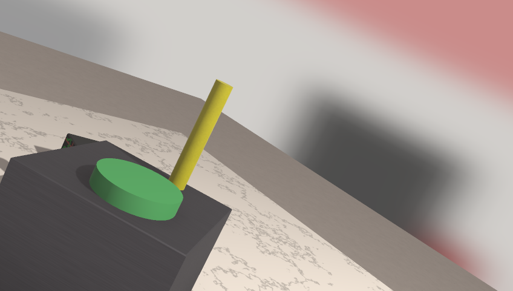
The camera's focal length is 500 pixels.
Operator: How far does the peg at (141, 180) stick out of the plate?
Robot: Approx. 8 millimeters.
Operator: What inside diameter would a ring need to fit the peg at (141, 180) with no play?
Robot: Approx. 42 millimeters.
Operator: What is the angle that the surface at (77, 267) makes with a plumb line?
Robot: Approx. 0 degrees.
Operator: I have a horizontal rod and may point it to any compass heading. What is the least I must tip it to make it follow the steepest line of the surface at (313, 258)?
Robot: Approx. 0 degrees.
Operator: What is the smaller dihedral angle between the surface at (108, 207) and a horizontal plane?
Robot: Approx. 2 degrees.
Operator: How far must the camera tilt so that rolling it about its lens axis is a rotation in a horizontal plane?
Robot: Approx. 81 degrees.
